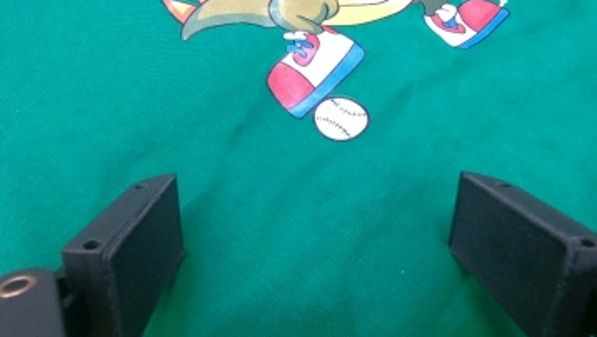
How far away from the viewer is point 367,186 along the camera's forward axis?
0.359 feet

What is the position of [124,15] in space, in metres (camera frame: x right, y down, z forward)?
(-0.076, -0.067, 0.154)

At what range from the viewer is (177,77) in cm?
13.7

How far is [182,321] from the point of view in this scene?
87mm

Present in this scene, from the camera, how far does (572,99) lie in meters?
0.143

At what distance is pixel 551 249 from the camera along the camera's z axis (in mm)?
67

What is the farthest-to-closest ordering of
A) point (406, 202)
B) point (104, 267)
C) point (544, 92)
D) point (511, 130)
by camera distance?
point (544, 92) > point (511, 130) > point (406, 202) > point (104, 267)

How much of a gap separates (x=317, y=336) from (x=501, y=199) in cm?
5.2

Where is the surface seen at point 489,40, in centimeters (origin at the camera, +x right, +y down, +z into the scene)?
(8.1, -5.4, 15.8)

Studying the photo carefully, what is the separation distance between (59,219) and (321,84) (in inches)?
3.78

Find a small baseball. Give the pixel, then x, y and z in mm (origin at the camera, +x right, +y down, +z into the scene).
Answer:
[342, 117], at (15, -18, 127)

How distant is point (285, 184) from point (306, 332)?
42 millimetres

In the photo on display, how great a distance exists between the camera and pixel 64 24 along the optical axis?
15.0cm

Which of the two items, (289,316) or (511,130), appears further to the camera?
(511,130)

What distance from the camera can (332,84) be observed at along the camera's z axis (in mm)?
136

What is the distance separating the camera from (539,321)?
0.229 ft

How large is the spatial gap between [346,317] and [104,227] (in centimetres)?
6.0

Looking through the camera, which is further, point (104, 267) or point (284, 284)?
point (284, 284)
